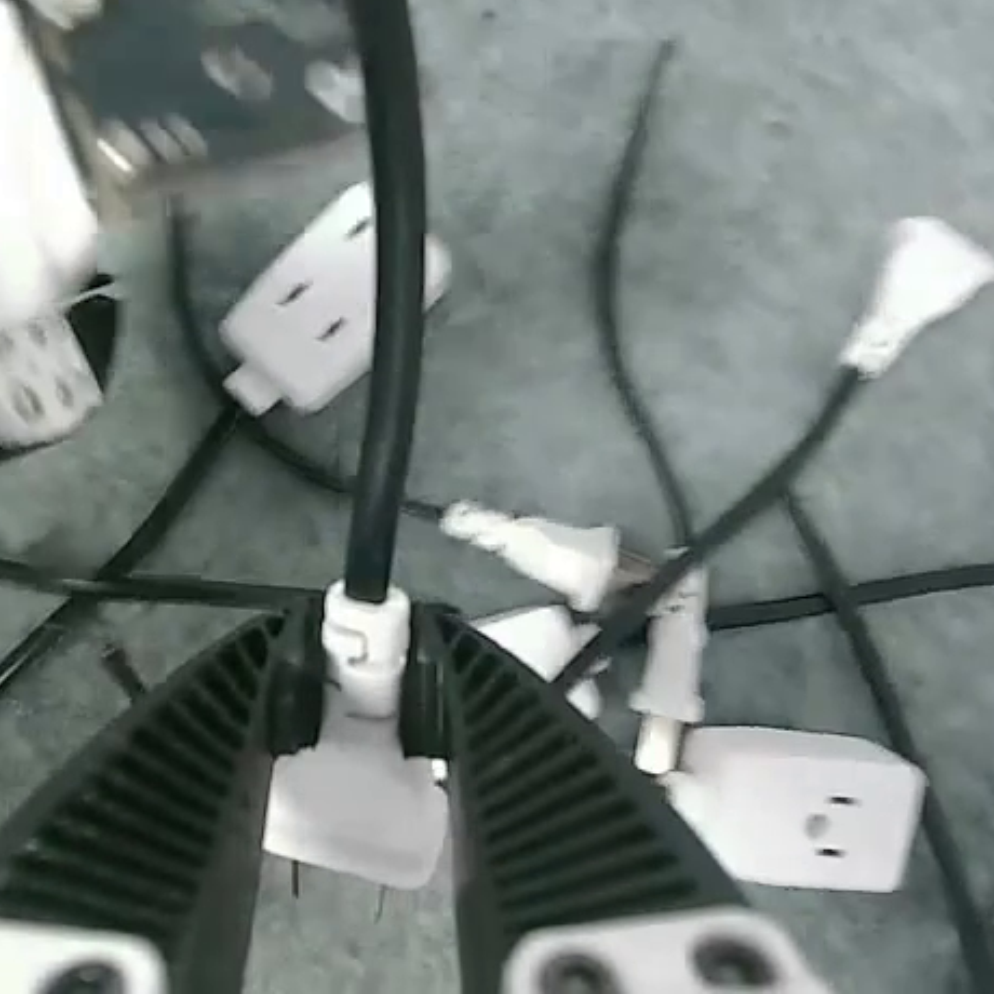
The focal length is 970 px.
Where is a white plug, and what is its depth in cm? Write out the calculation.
Location: (794, 809)
Edges: (789, 887), (804, 732)
Size in the image = sqrt((804 - 789)^2 + (887 - 732)^2) = 156 px
Real size: about 3.3 cm
Distance = focal length * real size / size in the image = 970 * 3.3 / 156 = 20.5 cm
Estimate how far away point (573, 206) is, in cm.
25.0
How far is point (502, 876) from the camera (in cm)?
8.6
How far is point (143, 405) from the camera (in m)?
0.24
